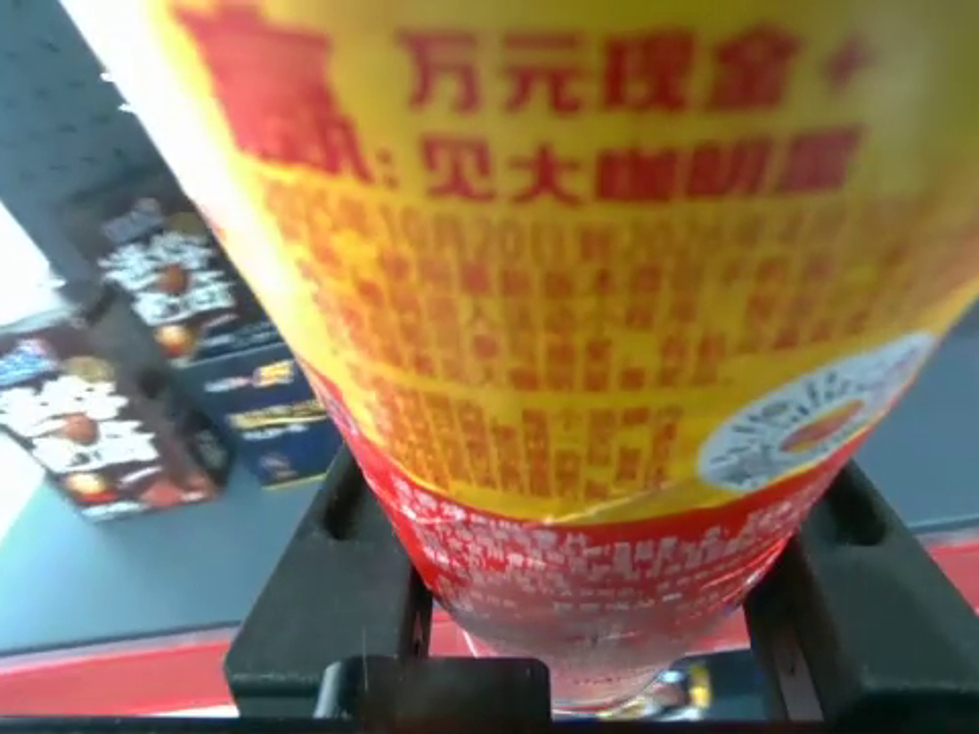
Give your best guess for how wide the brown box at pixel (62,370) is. Approximately 0.092 m.
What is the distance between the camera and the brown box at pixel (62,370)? Approximately 0.346 m.
